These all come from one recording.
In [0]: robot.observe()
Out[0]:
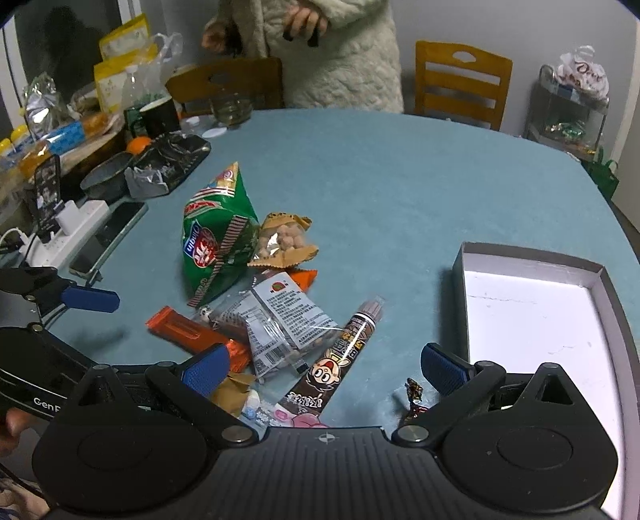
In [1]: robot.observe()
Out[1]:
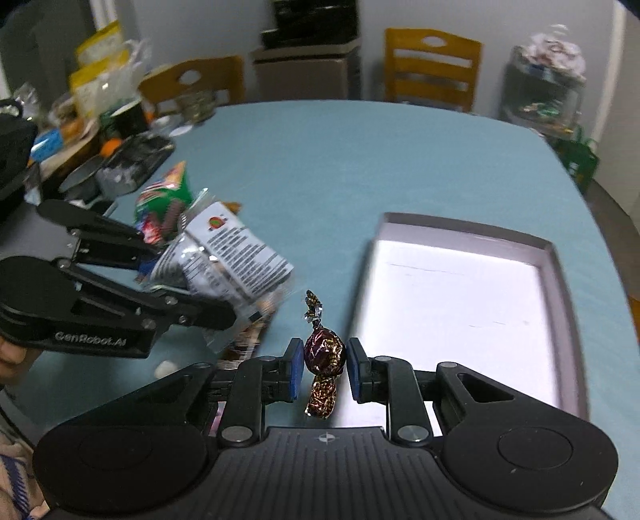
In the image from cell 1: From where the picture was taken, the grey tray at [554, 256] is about 230mm away.
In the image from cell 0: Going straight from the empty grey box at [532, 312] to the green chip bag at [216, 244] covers 302mm.
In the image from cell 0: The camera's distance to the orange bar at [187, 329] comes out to 244mm.
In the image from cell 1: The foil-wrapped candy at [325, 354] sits 133mm from the camera.
